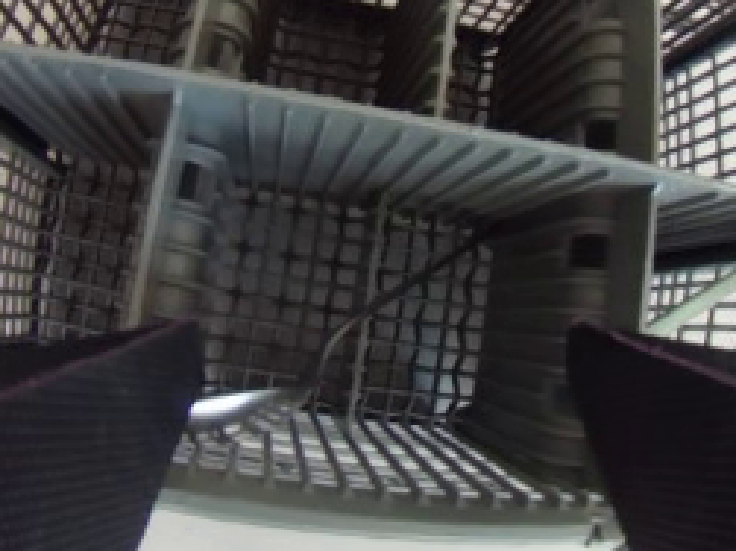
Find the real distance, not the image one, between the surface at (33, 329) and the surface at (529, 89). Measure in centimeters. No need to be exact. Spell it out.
nineteen centimetres
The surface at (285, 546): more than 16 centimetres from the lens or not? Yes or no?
yes
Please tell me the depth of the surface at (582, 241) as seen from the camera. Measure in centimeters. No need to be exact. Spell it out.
sixteen centimetres
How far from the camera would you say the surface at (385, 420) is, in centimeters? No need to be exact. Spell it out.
twenty-two centimetres
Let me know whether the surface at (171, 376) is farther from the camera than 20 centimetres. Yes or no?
no
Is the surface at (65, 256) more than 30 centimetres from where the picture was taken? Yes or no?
no
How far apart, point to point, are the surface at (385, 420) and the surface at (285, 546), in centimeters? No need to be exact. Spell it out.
six centimetres
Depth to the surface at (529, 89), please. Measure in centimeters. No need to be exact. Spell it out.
twenty centimetres
